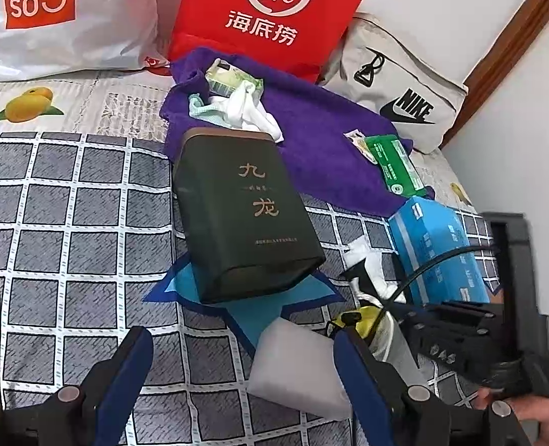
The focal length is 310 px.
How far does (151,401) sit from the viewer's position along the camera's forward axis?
154 mm

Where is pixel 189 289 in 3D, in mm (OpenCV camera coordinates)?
(-61, 47, 212)

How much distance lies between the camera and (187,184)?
0.216m

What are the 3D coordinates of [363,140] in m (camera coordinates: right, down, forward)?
(0.141, -0.129, 0.461)

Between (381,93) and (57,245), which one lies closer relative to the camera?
(57,245)

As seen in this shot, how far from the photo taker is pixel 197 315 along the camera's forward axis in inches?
8.13

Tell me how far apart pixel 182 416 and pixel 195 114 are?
9.72 inches

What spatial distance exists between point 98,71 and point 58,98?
7.7 centimetres

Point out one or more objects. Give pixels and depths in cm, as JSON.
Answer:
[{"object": "grey Nike pouch", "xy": [400, 93], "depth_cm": 47.1}, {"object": "dark tin", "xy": [248, 214], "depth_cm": 19.8}, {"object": "bed", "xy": [47, 224], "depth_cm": 18.6}, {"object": "white foam block", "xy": [294, 365], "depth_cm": 17.9}]

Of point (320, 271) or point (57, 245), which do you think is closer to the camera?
point (57, 245)

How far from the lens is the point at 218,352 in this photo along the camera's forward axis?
197 mm

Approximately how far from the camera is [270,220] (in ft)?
0.664

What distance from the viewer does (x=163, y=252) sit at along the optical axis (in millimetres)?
218

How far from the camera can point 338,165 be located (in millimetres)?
387

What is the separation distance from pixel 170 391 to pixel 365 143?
1.396 ft

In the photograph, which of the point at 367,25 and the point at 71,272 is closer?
the point at 71,272

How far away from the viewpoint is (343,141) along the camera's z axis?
429 millimetres

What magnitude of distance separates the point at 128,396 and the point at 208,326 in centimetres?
13.1
